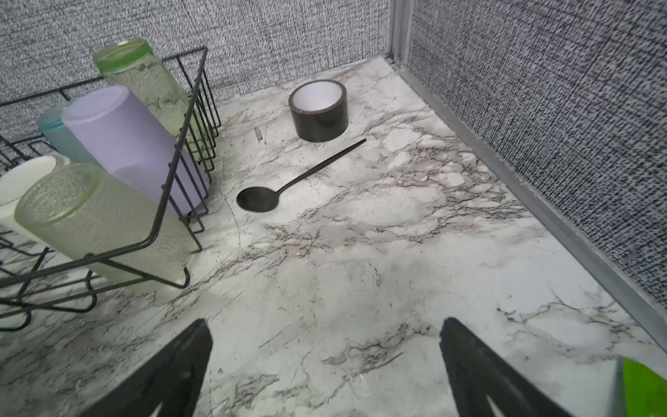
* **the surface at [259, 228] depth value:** 11.7 inches
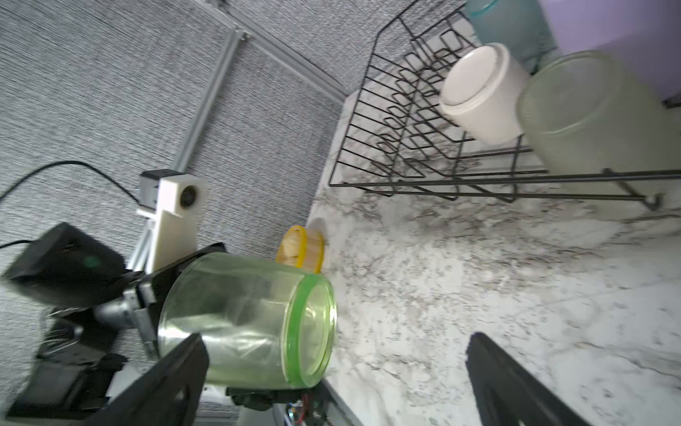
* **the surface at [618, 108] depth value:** 6.3 inches
